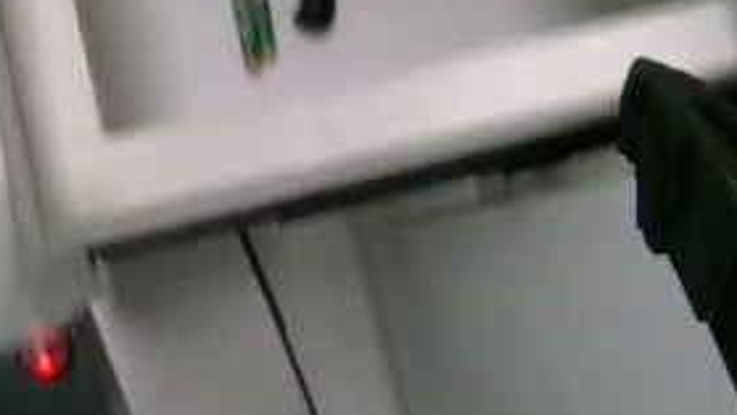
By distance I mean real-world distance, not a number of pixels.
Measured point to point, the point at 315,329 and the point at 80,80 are 15 inches apart.
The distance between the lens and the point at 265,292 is 20 inches.
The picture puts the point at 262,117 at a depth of 8 inches.
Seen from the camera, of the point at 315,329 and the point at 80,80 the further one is the point at 315,329.
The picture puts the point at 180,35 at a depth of 13 inches.
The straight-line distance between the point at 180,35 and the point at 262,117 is 5 inches.
